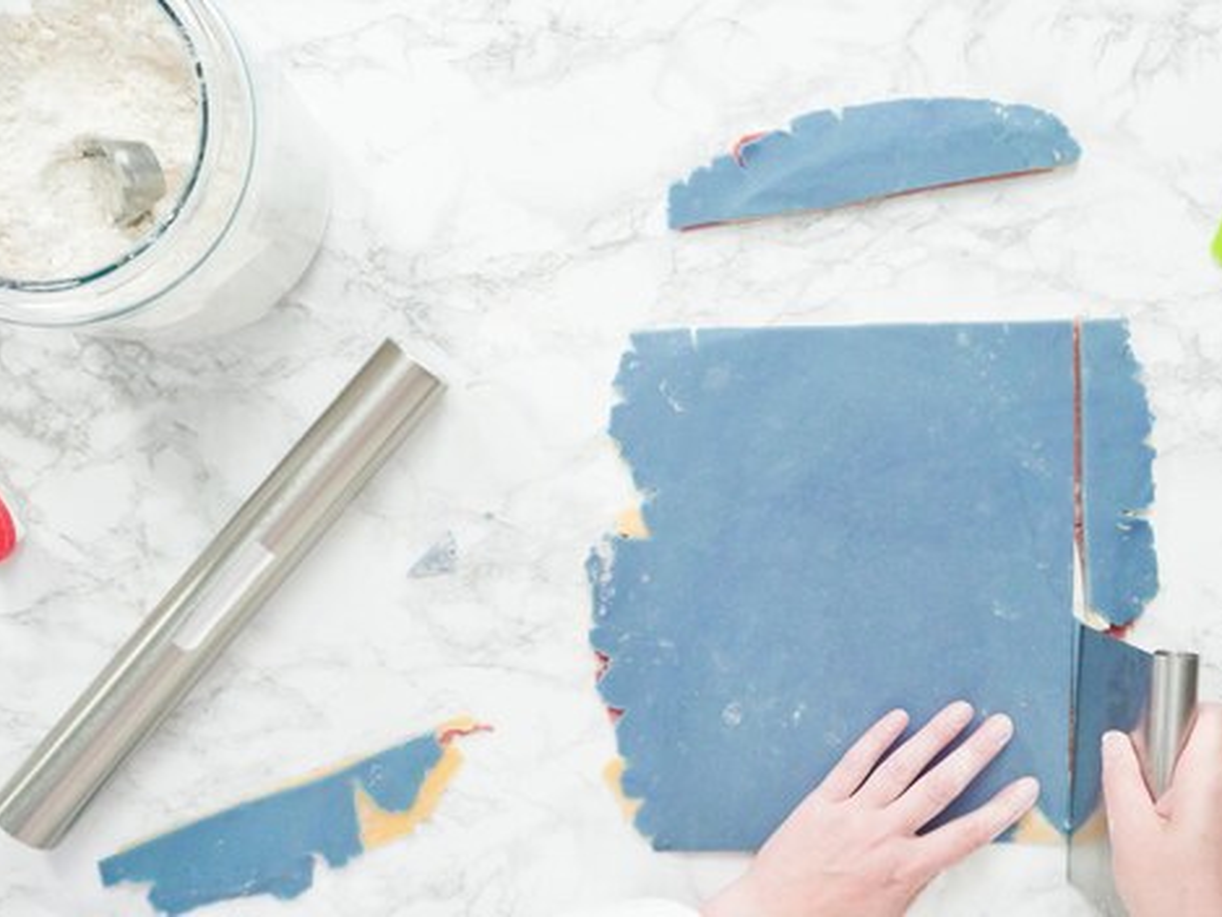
How long is the stainless steel rolling pin at column 217, row 597 please?
34.6 centimeters
For this image, determine the depth of the stainless steel rolling pin at column 217, row 597.
86.5 centimeters
Teleop here, how wide is the stainless steel rolling pin at column 217, row 597 so I can set the jaws?
4.3 centimeters
